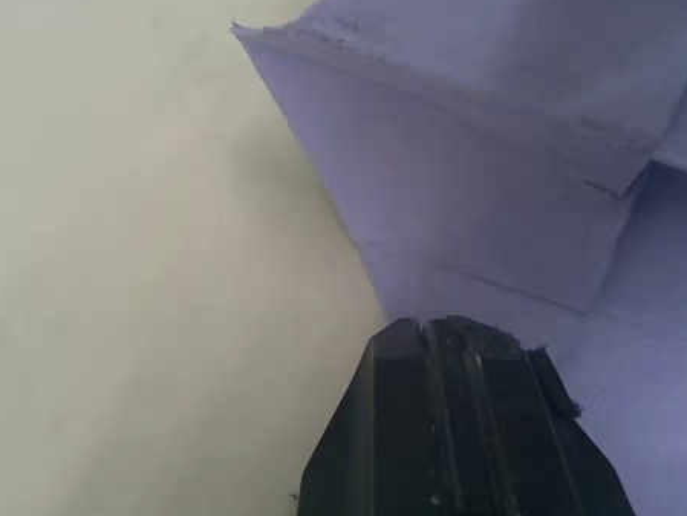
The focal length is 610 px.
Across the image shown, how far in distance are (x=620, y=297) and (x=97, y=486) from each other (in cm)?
8.8

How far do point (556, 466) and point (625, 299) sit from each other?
1.75 inches

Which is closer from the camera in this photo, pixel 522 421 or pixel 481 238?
pixel 522 421

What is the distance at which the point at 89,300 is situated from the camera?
0.380 ft

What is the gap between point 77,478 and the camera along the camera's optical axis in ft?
0.317

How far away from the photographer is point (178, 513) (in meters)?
0.091

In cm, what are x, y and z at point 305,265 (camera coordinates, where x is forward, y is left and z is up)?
(11.1, 0.7, -0.1)

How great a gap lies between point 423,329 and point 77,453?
2.42 inches

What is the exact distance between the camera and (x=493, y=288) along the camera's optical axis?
0.100 metres

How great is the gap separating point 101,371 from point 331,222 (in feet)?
0.158

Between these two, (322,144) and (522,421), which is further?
(322,144)

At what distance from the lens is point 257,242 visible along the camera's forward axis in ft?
0.383

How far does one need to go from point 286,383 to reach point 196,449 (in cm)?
1.7

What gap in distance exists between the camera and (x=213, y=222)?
12.2 cm

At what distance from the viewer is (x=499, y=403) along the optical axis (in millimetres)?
64

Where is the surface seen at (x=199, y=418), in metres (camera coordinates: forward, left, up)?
(0.099, 0.023, -0.026)

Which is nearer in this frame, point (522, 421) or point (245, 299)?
point (522, 421)

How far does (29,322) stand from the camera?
0.376 feet

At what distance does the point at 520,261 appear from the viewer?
97 millimetres

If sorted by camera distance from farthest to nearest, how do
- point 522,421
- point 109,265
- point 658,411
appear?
point 109,265 > point 658,411 > point 522,421

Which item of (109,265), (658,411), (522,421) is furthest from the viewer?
(109,265)

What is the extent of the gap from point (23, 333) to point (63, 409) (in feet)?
0.063

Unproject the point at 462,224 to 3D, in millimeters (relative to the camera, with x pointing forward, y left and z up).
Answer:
(98, -20, 5)
